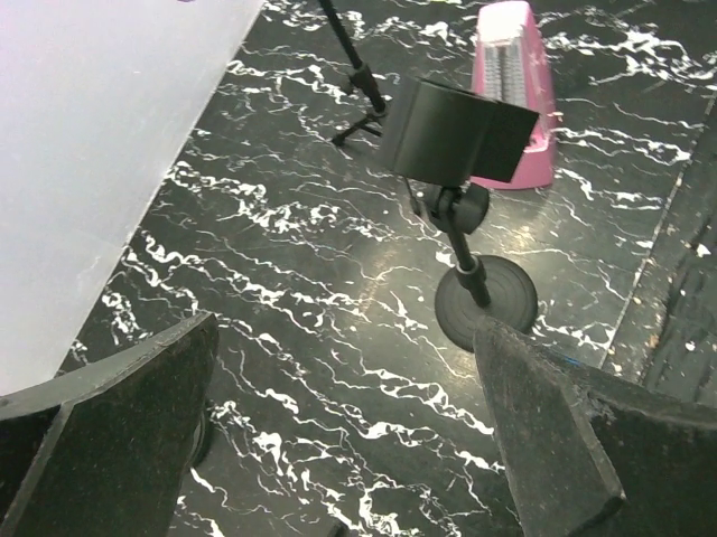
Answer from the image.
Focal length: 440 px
To reach the tripod stand near column 362, row 81, the round-based stand near column 511, row 290 would have to move horizontally in the image, toward the left.
In image terms, the vertical direction the tripod stand near column 362, row 81 must move to reach the round-based stand near column 511, row 290 is down.
